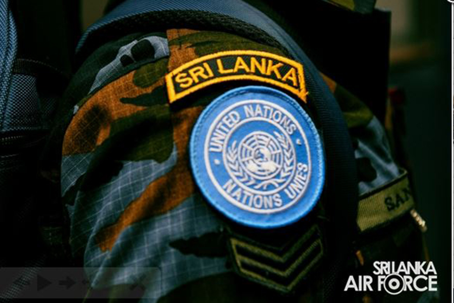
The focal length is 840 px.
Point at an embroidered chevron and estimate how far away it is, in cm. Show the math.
Position in the image: (278, 260)
Opposite edges: (235, 265), (322, 255)
Span in the image = √((322 - 235)² + (265 - 255)²) = 88 px
Real span ≈ 5.1 cm
Distance = focal length × real span / span in the image = 840 × 5.1 / 88 = 48.7 cm
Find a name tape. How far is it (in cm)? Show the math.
Position in the image: (385, 203)
Opposite edges: (357, 222), (409, 186)
Span in the image = √((409 - 357)² + (222 - 186)²) = 63 px
Real span ≈ 4.5 cm
Distance = focal length × real span / span in the image = 840 × 4.5 / 63 = 60.0 cm
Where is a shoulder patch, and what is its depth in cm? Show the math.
Position in the image: (236, 71)
Opposite edges: (165, 76), (302, 69)
Span in the image = √((302 - 165)² + (76 - 69)²) = 137 px
Real span ≈ 8.3 cm
Distance = focal length × real span / span in the image = 840 × 8.3 / 137 = 50.9 cm
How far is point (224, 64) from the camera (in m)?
0.50
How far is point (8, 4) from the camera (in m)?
0.57
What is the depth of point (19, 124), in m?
0.54
